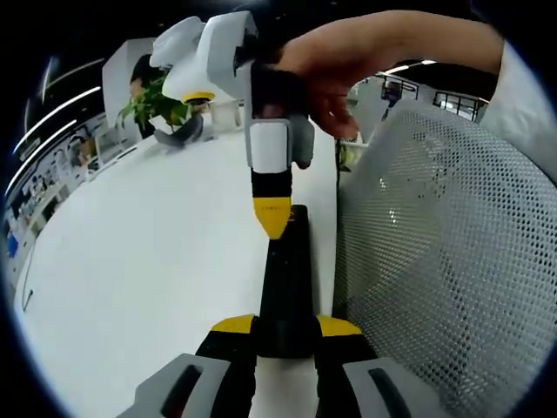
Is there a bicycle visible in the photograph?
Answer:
No, there is no bicycle visible in the photograph.
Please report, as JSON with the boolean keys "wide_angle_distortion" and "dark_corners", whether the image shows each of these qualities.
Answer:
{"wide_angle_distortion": true, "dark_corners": true}
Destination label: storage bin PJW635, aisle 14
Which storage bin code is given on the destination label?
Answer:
PJW635
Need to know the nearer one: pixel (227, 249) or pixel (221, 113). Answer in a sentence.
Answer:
I'd say pixel (227, 249).
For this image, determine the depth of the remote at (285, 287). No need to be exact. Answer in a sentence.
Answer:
The camera is 11 centimeters from the remote at (285, 287).
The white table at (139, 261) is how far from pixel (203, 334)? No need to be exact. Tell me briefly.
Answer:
About 13 centimeters, straight-line.
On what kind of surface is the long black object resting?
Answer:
A white tabletop
